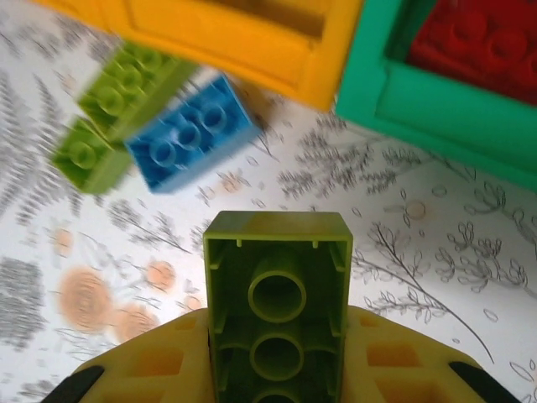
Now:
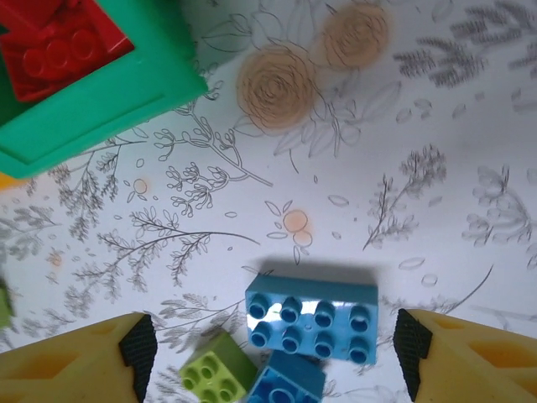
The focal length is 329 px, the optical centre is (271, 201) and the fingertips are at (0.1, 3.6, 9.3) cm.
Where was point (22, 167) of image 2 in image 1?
[368, 112]
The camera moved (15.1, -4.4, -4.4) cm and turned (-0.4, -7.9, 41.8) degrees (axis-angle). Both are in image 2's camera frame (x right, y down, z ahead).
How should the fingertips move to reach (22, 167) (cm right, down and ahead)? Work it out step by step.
Same point in image 1: (368, 112)
Lens distortion: small
With the camera's turn undone = (368, 112) rotated by (0.4, 7.9, -41.8) degrees = (326, 47)
Parallax in x = 326 - 22 = 304 px
Pixels from centre = 326 - 271 = 55 px
Depth = (focal length · move right - pixels from centre · move ahead) / parallax = (329 · 15.1 - 55 · (-4.4)) / 304 = (4967.9 - (-242)) / 304 = 5209.9 / 304 = 17.1 cm
Right of the camera ≈ -13.1 cm
Down from the camera ≈ -1.8 cm
From the fingertips = (right, down, depth) - fingertips = (-13.1, -1.8, 17.1) - (0.1, 3.6, 9.3) = (-13.2, -5.4, 7.8) cm
Would the fingertips close on that exact spot? no
